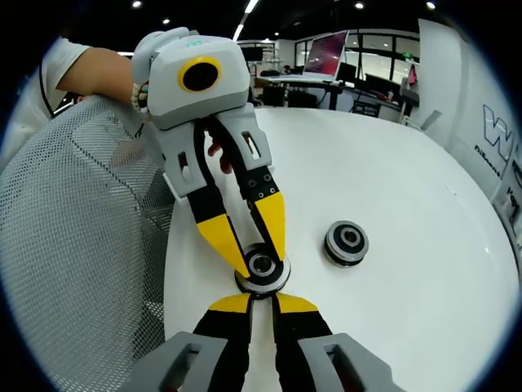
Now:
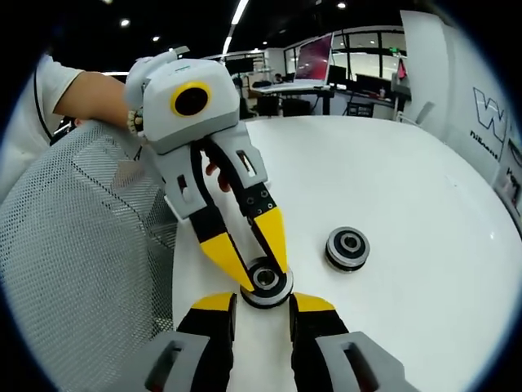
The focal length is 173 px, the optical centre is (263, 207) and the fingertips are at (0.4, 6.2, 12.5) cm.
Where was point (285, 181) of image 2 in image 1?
[288, 170]
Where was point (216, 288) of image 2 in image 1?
[210, 273]
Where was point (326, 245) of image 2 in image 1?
[325, 237]
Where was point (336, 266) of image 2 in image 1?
[334, 260]
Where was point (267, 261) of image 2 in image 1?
[265, 248]
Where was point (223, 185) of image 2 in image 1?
[225, 167]
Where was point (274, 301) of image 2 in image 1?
[269, 289]
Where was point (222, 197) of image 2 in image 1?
[223, 178]
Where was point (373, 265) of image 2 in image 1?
[370, 263]
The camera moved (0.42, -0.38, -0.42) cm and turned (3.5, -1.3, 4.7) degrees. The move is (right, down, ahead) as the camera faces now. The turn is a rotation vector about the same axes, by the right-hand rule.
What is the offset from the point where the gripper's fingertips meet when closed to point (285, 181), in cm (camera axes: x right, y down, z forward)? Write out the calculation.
Match in image 1: (288, 170)
Lens distortion: small
Without the rotation = (288, 170) rotated by (-3.5, 1.3, -4.7) degrees = (289, 179)
Disparity in x = 289 - 285 = 4 px, too small to triangulate
Estimated depth ≈ 24.6 cm
Right of the camera = (x - centre x) · depth / focal length = (285 - 263) · 24.6 / 173 = 3.1 cm
Down from the camera = (y - centre y) · depth / focal length = (181 - 207) · 24.6 / 173 = -3.7 cm
From the fingertips = (right, down, depth) - fingertips = (3.1, -3.7, 24.6) - (0.4, 6.2, 12.5) = (2.7, -9.9, 12.1) cm
Would closing now pinch that exact spot? no
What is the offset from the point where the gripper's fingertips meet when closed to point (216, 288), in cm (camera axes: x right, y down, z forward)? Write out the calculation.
Match in image 1: (210, 273)
Lens distortion: small
Without the rotation = (210, 273) rotated by (-3.5, 1.3, -4.7) degrees = (219, 289)
Disparity in x = 219 - 216 = 3 px, too small to triangulate
Estimated depth ≈ 13.7 cm
Right of the camera ≈ -4.1 cm
Down from the camera ≈ 7.1 cm
From the fingertips = (right, down, depth) - fingertips = (-4.1, 7.1, 13.7) - (0.4, 6.2, 12.5) = (-4.5, 0.9, 1.2) cm
Would closing now pinch that exact spot? maybe
